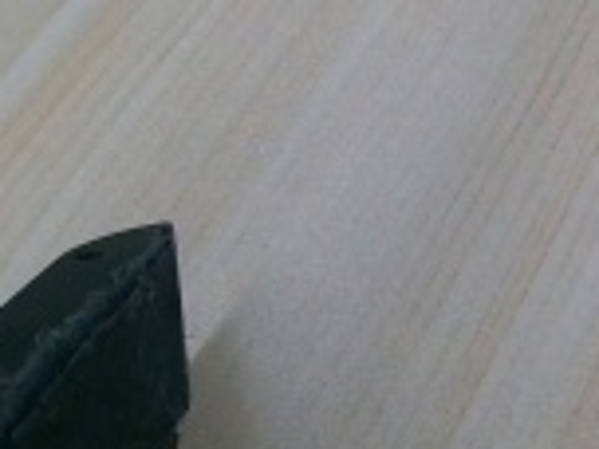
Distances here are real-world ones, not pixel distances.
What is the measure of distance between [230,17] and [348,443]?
6.9 cm

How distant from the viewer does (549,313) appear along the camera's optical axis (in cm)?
10.5

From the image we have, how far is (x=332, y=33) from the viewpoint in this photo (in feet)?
0.430

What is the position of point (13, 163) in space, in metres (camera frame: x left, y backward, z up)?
(0.039, -0.128, 0.009)

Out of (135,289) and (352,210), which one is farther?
(352,210)

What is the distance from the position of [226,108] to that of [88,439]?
2.53 inches

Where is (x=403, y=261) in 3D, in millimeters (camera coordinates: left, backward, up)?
(-14, -112, -5)

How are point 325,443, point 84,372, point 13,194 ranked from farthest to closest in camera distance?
point 13,194 > point 325,443 > point 84,372

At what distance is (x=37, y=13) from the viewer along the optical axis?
0.141 meters

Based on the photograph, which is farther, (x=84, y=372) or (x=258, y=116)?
(x=258, y=116)

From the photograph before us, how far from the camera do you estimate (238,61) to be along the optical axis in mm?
131

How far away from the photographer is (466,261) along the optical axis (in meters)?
0.110

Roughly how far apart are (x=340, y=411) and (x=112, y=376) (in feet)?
0.116

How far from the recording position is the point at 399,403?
0.103 meters

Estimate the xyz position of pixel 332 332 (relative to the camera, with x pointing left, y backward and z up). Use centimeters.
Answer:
(-0.5, -10.8, -1.4)

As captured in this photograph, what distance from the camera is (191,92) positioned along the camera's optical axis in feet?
0.425

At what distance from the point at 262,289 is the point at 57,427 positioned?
4.7 cm

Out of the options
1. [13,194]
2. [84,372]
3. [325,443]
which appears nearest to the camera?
[84,372]

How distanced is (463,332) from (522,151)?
0.028 metres

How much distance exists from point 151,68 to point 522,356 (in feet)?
0.227

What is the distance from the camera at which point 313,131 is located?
0.404ft

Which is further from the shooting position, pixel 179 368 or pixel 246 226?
pixel 246 226

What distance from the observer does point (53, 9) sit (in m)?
0.140
